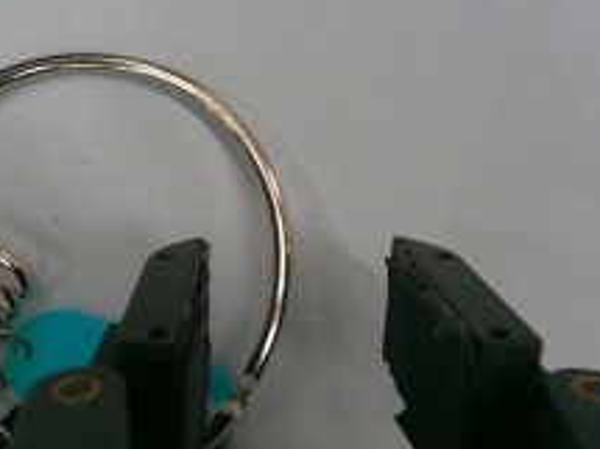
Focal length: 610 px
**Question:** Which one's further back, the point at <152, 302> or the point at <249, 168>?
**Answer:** the point at <249, 168>

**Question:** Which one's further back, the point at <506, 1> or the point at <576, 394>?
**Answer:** the point at <506, 1>

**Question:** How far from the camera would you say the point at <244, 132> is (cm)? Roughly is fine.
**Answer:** about 13 cm

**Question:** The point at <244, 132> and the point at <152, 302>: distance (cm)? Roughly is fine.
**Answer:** about 6 cm

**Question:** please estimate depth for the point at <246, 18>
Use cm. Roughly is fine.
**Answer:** about 13 cm

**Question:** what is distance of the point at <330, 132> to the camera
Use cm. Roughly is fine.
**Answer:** about 13 cm

